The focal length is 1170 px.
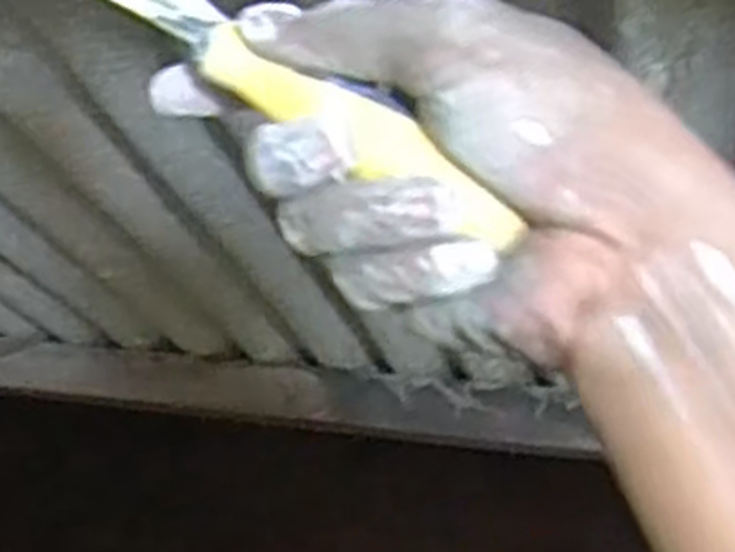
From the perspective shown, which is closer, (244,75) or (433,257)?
(433,257)

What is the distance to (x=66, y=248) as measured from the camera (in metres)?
0.978

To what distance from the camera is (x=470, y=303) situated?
0.306 metres

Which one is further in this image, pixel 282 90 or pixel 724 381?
pixel 282 90

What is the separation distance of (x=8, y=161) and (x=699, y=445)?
673mm

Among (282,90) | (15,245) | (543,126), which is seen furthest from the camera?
(15,245)

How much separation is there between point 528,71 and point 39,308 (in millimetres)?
1032

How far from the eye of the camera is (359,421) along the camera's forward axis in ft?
3.923

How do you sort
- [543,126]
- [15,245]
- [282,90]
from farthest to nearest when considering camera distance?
[15,245] > [282,90] > [543,126]

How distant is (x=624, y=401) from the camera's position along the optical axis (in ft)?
0.980

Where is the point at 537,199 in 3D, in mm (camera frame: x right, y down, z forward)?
(39, -17, 286)

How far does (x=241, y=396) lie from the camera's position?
1.257m

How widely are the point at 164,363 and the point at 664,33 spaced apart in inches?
31.61

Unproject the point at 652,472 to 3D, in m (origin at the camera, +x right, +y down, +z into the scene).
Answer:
(0.068, 0.048, 0.300)

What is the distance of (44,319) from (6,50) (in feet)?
1.990

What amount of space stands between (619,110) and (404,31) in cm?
5.4

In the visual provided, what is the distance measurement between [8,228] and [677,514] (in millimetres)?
787

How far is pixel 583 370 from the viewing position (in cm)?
30.2

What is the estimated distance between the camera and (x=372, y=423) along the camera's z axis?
3.917 ft

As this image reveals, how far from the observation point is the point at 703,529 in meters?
0.294

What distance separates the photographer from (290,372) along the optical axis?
3.995 ft

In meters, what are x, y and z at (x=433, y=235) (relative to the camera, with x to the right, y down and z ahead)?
(0.015, -0.009, 0.286)
